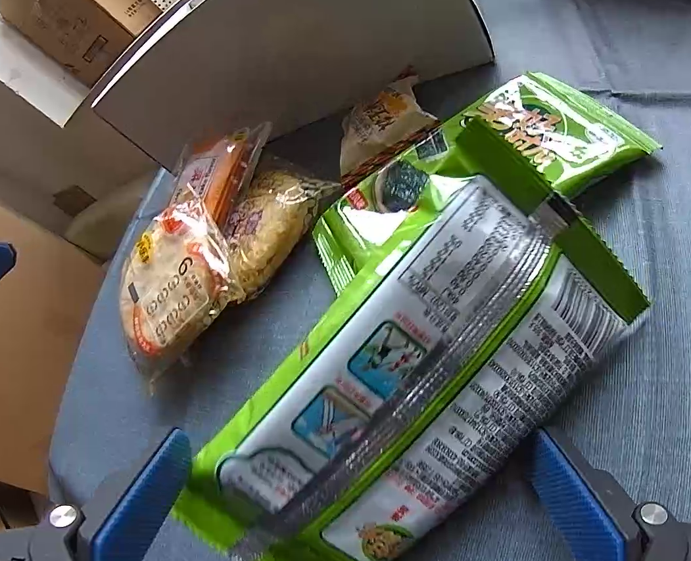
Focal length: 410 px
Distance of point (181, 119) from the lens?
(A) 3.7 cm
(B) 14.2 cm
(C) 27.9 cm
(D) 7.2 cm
C
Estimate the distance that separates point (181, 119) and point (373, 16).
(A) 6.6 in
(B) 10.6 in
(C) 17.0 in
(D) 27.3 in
A
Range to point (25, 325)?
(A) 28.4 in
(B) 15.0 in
A
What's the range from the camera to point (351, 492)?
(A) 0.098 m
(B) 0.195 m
A
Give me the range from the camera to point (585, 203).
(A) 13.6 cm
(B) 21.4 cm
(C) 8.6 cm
A
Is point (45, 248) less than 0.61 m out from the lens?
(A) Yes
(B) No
B
